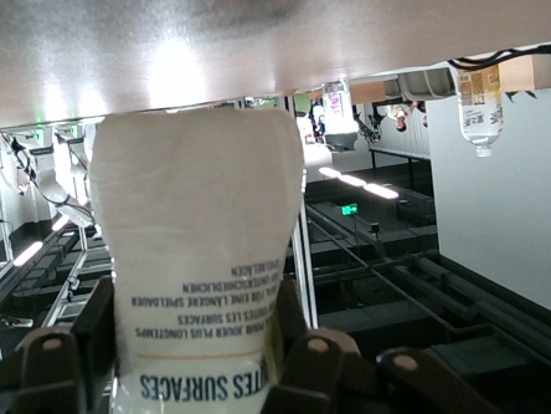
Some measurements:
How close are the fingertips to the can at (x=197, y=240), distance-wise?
5.4 cm
